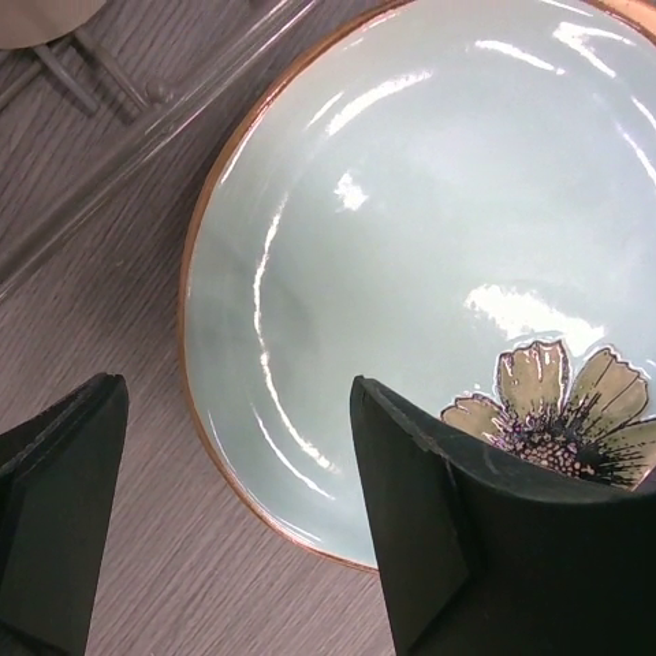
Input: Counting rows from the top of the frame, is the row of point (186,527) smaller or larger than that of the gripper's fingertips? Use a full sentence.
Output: The row number is larger for point (186,527).
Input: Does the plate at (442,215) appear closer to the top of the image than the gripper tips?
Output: Yes.
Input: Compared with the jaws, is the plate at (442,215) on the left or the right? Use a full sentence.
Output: From the hand's current position, the plate at (442,215) is to the right.
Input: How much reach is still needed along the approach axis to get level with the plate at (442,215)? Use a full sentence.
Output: Moving straight along its axis, the tool tip reaches the level of the plate at (442,215) after 6.6 centimetres.
